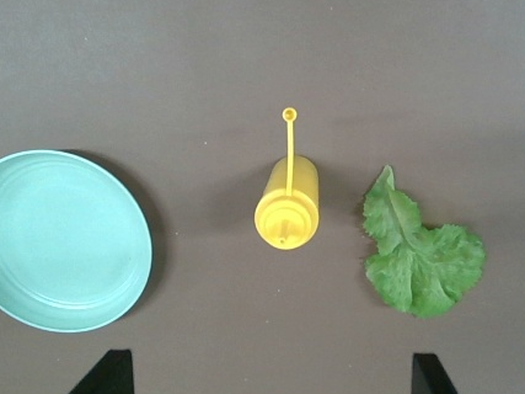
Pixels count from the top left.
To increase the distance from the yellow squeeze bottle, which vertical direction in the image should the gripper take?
Down
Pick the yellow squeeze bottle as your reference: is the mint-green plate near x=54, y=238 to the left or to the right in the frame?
Left
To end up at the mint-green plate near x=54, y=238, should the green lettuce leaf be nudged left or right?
Left
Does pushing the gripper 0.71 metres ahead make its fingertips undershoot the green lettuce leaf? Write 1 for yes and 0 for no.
0
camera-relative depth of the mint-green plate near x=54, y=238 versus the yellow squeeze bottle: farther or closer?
Farther
